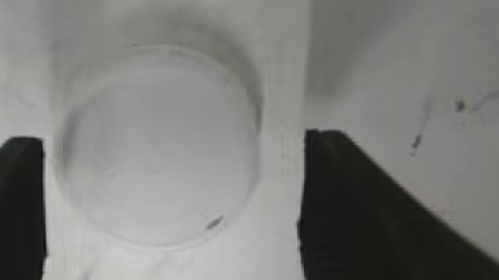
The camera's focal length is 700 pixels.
- What's the straight-line gap from fingertip to the cap (meters)?
- 0.010 meters
